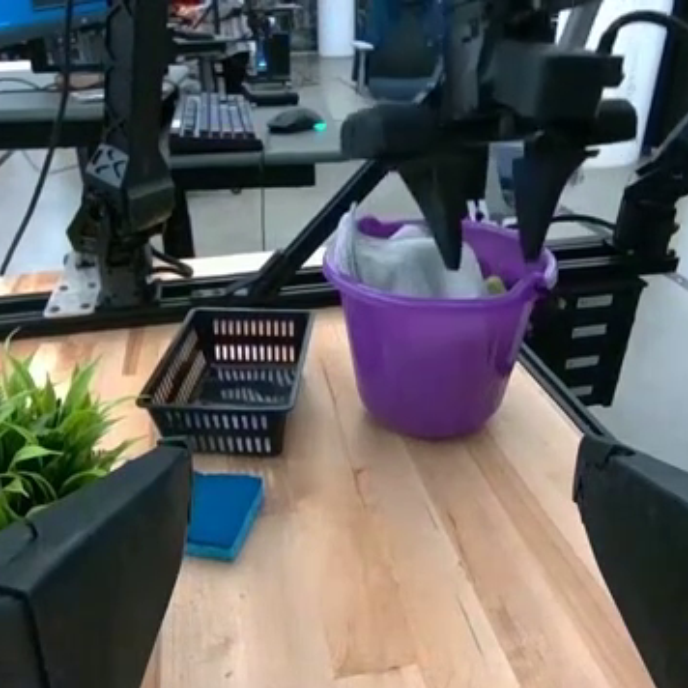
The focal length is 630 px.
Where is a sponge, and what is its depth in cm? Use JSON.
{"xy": [225, 509], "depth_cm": 40.4}
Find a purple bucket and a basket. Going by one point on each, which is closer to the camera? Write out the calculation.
Purple bucket: pixel (435, 346), depth ≈ 42.6 cm
Basket: pixel (252, 389), depth ≈ 54.5 cm
Comparison: 42.6 < 54.5
Closer: purple bucket
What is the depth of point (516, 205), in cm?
41.6
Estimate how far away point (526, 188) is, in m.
0.407
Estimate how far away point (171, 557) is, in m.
0.095
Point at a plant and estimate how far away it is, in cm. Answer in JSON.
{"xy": [2, 455], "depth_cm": 26.9}
